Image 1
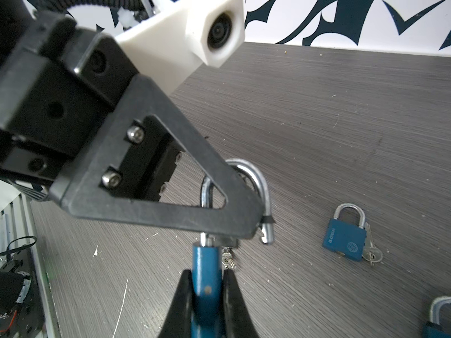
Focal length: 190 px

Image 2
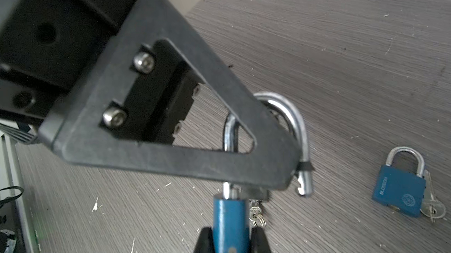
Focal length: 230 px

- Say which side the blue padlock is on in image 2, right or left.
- right
